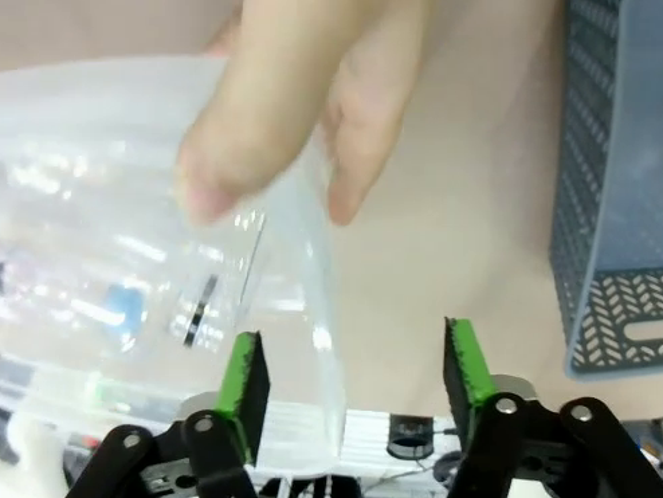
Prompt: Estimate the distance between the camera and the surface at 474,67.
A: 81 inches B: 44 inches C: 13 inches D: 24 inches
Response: C: 13 inches

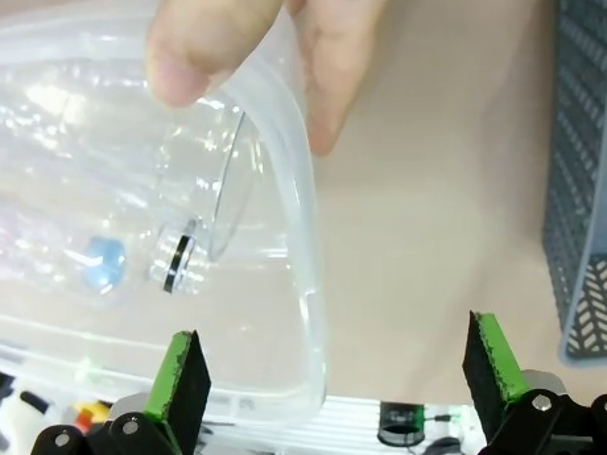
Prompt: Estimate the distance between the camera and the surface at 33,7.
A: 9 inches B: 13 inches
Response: B: 13 inches

